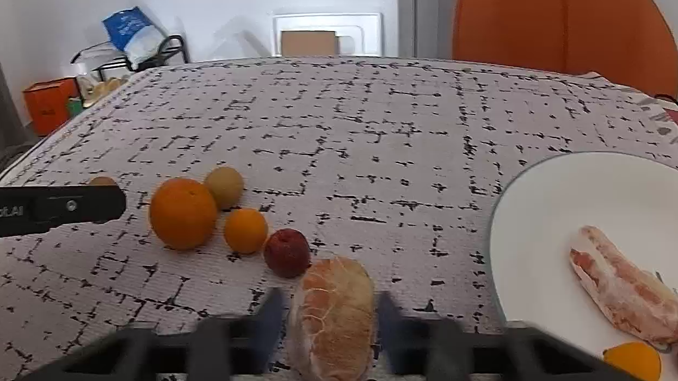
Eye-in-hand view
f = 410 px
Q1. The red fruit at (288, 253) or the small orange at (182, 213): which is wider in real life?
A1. the small orange

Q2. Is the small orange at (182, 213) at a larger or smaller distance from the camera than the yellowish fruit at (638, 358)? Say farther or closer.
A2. farther

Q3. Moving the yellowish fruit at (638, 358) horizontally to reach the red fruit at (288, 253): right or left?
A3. left

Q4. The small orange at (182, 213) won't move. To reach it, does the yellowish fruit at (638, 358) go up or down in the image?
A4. up

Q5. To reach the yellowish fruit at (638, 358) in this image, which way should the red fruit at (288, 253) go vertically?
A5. down

